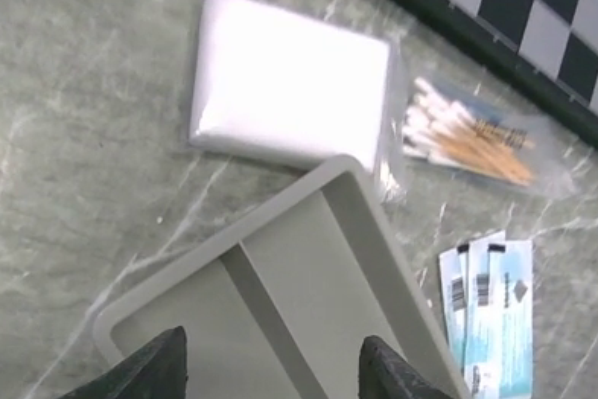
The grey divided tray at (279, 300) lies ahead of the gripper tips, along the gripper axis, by ten centimetres.
